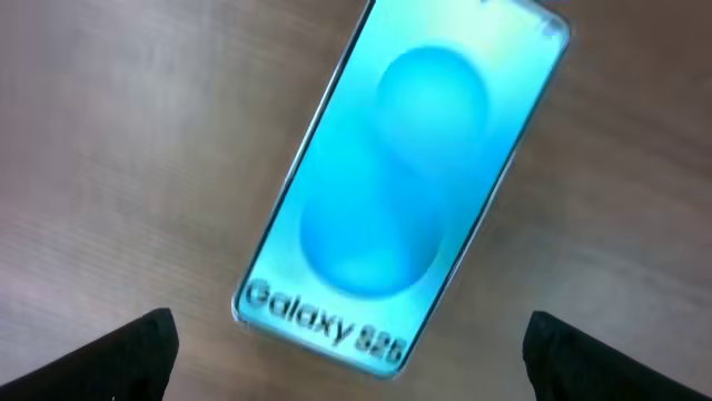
- The phone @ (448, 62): lateral and vertical shift needed to align the TCP?
- 3.3 cm right; 6.0 cm up.
- How far does the arm still need to advance before the fingertips are even with the phone?
- 6.2 cm.
